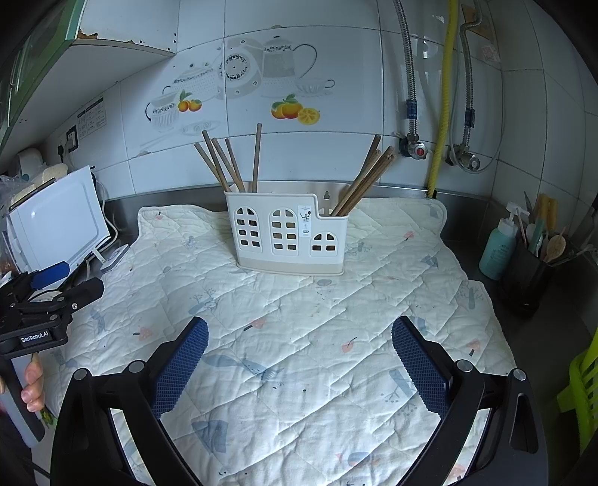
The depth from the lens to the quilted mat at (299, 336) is 28.3 cm.
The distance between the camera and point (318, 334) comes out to 28.5 cm.
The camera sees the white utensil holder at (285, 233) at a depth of 35.5 cm.
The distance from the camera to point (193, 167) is 49.1 cm.
